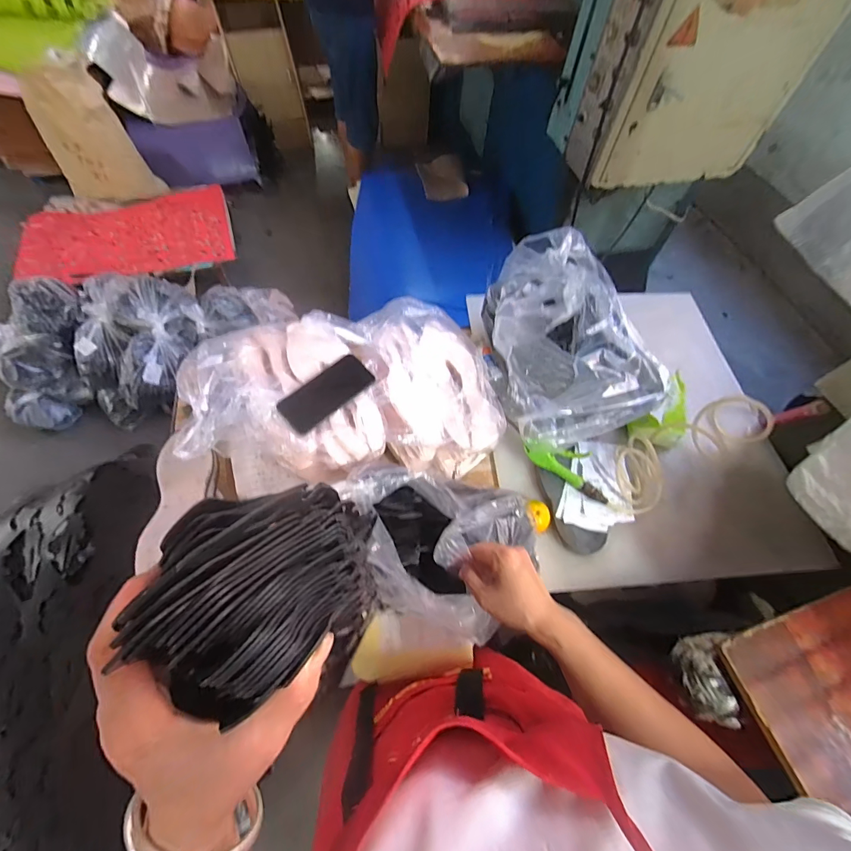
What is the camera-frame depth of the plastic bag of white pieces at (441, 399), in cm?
79.3
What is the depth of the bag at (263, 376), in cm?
73.1
